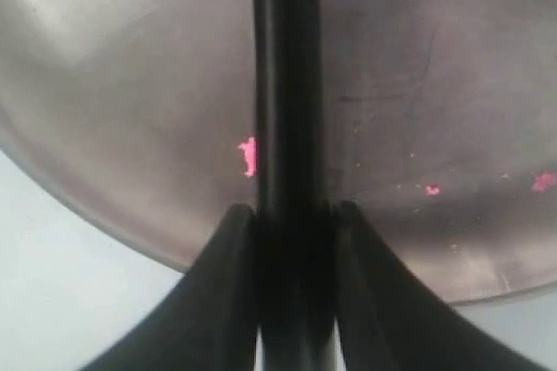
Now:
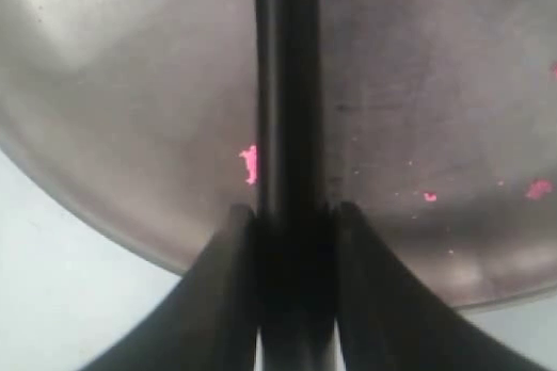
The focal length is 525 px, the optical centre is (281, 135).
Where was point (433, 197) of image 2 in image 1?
[436, 190]
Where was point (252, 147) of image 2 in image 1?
[251, 139]
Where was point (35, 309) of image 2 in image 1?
[33, 307]
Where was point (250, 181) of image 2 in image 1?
[248, 174]
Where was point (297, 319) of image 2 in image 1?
[298, 313]
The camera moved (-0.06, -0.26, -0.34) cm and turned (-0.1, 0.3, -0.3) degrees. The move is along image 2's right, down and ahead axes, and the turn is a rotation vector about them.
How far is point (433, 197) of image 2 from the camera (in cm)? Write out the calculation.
In image 1: (436, 190)
Lens distortion: small
Without the rotation = (436, 190) rotated by (0.1, -0.3, 0.3) degrees = (433, 190)
Parallax in y = 190 - 197 = -7 px, too small to triangulate
Depth by eye ≈ 14.8 cm
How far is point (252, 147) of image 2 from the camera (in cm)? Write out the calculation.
In image 1: (251, 139)
Lens distortion: small
Without the rotation = (251, 139) rotated by (0.1, -0.3, 0.3) degrees = (248, 138)
Parallax in y = 138 - 147 = -9 px, too small to triangulate
Depth by eye ≈ 15.3 cm
